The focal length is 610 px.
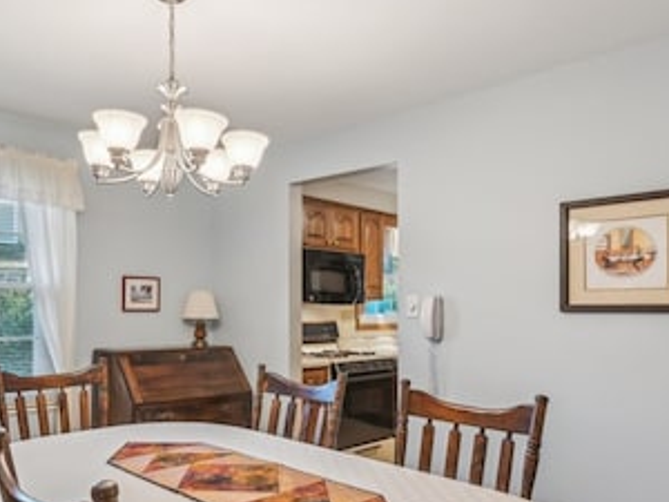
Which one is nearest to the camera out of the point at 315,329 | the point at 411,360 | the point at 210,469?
the point at 210,469

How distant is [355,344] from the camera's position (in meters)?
5.75

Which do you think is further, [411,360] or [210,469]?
[411,360]

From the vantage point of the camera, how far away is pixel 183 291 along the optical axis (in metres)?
4.15

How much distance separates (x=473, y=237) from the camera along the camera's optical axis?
314cm

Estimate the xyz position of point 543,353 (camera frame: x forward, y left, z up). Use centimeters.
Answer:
(288, -89, -47)

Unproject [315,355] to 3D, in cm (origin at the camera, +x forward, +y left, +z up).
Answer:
(479, 18, -83)

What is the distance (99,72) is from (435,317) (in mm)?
1966

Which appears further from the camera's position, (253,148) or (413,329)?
(413,329)

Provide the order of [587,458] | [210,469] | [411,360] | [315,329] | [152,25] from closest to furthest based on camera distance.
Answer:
[210,469] < [152,25] < [587,458] < [411,360] < [315,329]

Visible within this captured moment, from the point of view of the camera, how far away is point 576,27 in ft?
8.40

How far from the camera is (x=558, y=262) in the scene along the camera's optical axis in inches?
113

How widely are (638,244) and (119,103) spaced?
8.01 feet

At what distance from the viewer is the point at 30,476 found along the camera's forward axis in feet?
5.49

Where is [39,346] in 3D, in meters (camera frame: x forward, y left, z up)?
(3.31, 1.73, -0.56)

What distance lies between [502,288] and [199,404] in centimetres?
172

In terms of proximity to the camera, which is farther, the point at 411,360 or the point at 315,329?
the point at 315,329

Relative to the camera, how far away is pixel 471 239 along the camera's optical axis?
3.14 m

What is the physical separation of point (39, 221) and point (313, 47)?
1855mm

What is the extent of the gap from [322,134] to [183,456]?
7.73 feet

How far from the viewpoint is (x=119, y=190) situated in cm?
381

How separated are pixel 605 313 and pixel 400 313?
99cm

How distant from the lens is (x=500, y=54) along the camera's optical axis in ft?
9.11
